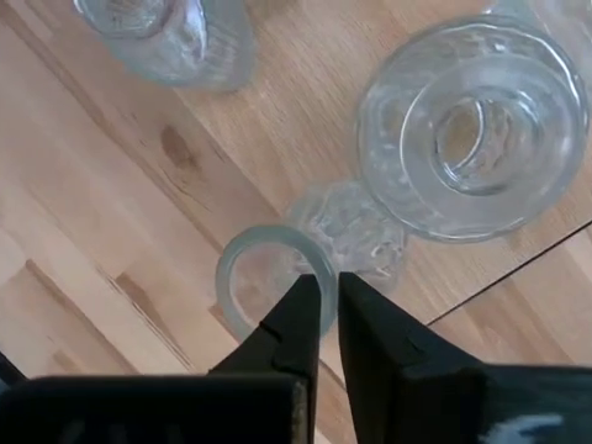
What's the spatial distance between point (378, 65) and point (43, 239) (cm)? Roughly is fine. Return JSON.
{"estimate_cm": 27}
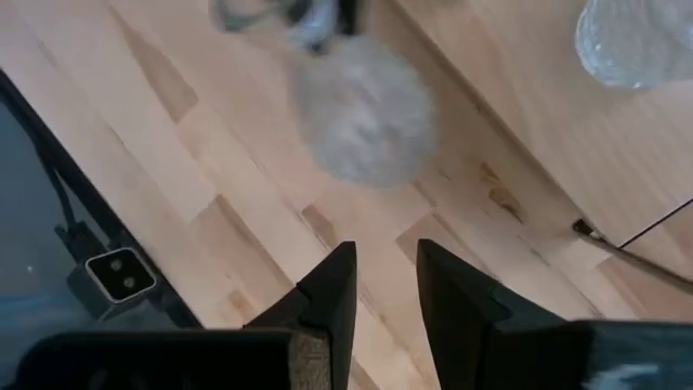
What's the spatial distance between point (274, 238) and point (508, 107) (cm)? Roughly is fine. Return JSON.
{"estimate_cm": 20}
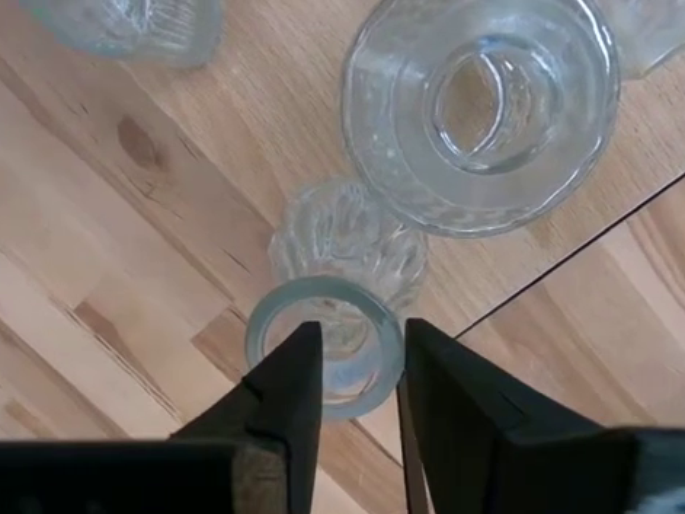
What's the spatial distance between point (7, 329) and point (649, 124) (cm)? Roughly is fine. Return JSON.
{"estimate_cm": 37}
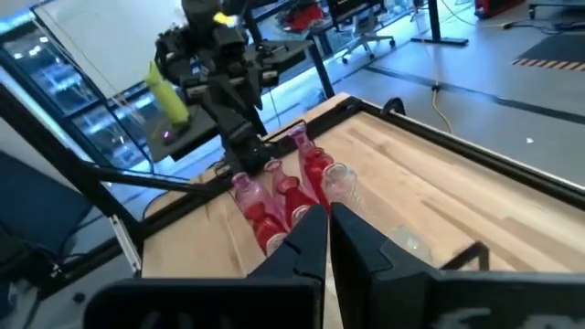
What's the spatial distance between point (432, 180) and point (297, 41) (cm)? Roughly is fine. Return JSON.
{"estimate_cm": 98}
